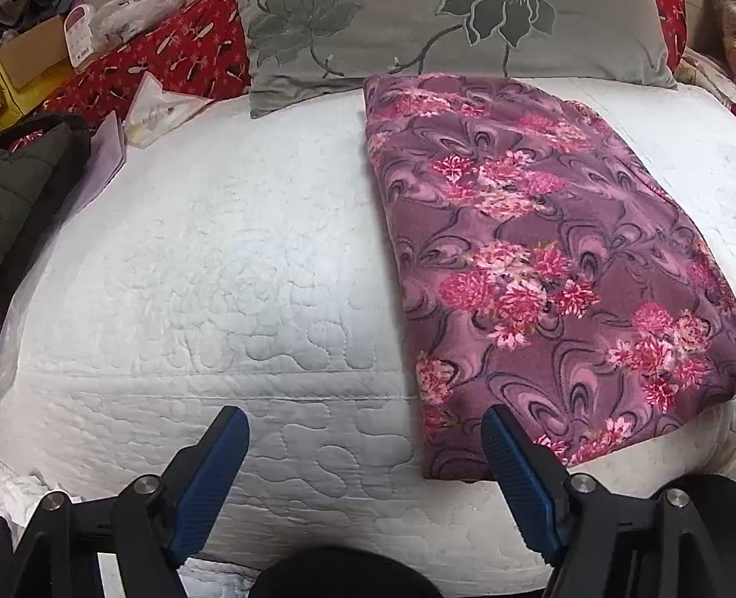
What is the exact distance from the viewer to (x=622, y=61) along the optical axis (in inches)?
14.67

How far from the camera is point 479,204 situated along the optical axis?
0.645 ft

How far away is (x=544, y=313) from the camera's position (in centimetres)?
15.9

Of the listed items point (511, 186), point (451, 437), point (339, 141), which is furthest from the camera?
point (339, 141)

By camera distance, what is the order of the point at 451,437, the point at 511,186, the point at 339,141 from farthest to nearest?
the point at 339,141 → the point at 511,186 → the point at 451,437

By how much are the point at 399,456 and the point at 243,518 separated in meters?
0.098

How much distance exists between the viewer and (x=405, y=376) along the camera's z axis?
18.3cm

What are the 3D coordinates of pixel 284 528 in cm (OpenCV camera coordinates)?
(-4.5, 12.2, 16.3)

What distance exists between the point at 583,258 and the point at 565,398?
0.076m

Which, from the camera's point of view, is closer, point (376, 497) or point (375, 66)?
point (376, 497)

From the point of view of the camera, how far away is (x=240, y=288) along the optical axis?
0.783 feet

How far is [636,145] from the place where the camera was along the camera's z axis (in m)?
0.275

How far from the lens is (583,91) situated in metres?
0.357

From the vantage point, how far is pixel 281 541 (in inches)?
6.38

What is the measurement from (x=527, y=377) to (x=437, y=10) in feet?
1.373

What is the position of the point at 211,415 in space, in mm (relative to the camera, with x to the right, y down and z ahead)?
(-91, 67, 190)

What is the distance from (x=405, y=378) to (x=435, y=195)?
104 millimetres

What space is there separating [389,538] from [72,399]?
263 mm

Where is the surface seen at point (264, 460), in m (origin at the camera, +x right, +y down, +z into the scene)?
(-0.056, 0.086, 0.175)

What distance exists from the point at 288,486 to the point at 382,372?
7.9cm

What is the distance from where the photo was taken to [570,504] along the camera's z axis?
63mm

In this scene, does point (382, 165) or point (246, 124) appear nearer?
point (382, 165)

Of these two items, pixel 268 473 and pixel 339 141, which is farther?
pixel 339 141
